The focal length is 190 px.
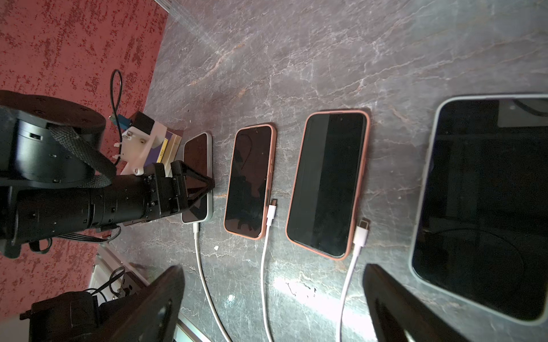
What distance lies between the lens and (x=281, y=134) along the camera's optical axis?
275 millimetres

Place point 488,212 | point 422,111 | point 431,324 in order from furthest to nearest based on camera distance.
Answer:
point 422,111 → point 488,212 → point 431,324

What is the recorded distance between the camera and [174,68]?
51.0 centimetres

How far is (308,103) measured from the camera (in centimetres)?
26.1

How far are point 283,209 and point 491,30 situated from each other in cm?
25.6

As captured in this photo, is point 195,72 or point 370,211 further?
point 195,72

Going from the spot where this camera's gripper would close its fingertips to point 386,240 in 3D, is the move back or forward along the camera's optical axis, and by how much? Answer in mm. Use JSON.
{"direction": "forward", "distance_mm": 87}

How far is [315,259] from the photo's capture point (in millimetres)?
215

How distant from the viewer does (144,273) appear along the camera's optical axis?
39.6 centimetres

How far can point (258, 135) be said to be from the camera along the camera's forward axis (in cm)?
28.7

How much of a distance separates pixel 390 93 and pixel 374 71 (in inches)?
1.31

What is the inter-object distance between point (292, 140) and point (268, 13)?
0.786ft

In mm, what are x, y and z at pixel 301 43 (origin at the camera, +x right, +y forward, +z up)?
(47, 288, 174)

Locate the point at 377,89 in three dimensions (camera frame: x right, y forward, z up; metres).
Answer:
(0.120, 0.215, 0.082)

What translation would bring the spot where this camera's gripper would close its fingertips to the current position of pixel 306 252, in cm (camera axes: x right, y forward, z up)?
(4.1, 12.7, -4.1)

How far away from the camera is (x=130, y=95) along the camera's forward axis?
1.968 ft

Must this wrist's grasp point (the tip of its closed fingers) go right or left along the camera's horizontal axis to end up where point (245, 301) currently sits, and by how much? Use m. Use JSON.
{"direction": "left", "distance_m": 0.033}

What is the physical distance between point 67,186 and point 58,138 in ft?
0.153

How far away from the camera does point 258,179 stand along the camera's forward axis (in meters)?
0.271

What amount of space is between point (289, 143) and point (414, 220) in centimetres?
15.8

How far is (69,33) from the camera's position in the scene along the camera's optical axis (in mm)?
484

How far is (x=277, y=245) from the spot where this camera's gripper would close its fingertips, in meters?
0.154

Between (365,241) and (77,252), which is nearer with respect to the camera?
(365,241)

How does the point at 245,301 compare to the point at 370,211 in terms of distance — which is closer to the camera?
the point at 370,211

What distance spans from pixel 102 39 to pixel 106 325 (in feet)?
2.428

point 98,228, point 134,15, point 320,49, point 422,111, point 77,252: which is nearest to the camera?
point 422,111

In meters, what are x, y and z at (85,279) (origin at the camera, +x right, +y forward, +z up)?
(-0.523, 0.544, -0.294)
